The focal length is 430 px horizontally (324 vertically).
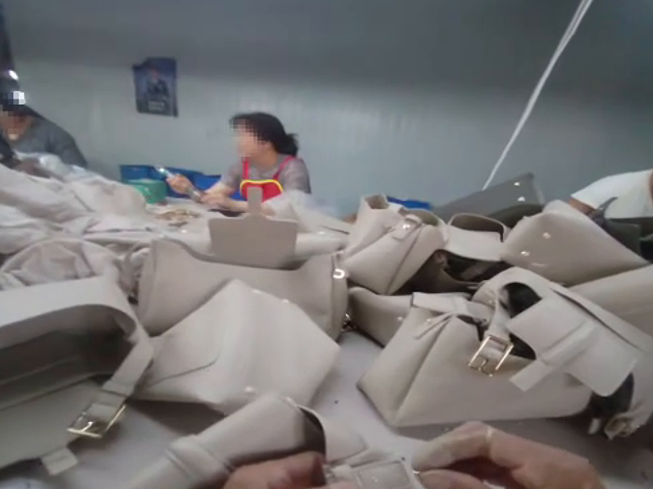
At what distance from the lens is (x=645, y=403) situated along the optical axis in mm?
417

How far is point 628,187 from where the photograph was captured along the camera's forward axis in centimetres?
155.9

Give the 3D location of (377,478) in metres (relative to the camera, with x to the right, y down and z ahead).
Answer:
(0.029, 0.176, 0.212)

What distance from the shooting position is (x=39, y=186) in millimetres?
874

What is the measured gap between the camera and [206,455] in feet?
0.697

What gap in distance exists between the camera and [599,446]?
0.412m

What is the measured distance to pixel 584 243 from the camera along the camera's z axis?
0.605m

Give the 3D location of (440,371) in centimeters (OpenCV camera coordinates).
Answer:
(11.7, 17.2, 40.4)

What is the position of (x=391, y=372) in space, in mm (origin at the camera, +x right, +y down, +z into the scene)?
(75, 195, 458)

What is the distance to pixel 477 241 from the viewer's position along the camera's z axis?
2.444ft

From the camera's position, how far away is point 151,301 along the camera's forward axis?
0.609m

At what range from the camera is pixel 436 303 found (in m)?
0.500
